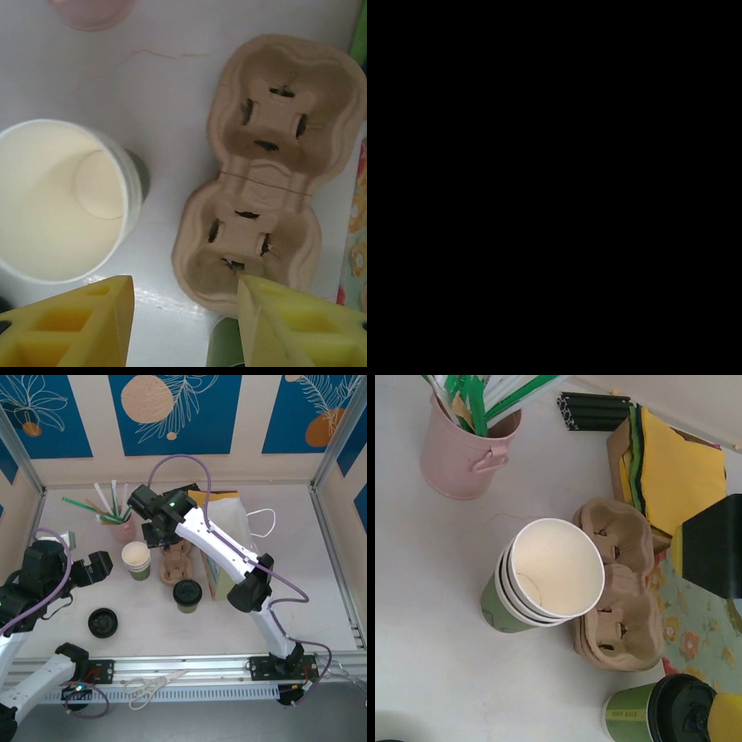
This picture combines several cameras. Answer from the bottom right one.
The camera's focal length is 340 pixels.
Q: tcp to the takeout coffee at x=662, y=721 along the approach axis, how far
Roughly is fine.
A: About 0.16m.
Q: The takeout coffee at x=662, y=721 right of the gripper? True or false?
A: True.
